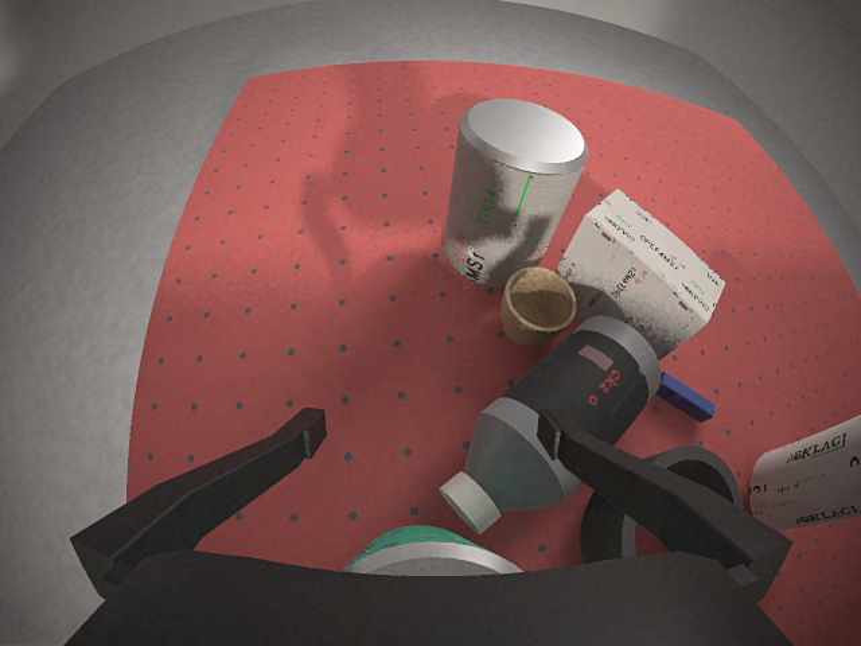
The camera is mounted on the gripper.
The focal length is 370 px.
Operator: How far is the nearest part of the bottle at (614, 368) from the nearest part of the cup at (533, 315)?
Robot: Roughly 0.5 cm.
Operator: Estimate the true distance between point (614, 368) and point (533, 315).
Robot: Roughly 8.5 cm.
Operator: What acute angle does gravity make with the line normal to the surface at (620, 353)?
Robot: Roughly 7 deg.
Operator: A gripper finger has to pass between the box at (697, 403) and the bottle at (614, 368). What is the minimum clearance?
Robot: Roughly 2.8 cm.
